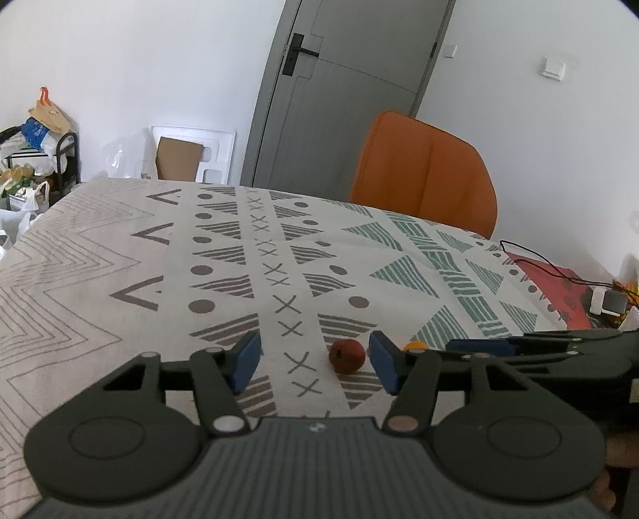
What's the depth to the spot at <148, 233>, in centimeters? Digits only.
25.4

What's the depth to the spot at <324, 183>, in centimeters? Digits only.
167.9

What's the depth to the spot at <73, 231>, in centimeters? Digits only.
22.1

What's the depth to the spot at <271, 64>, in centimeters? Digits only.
121.2

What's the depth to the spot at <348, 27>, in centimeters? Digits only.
115.1

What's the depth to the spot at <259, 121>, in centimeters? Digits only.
139.0

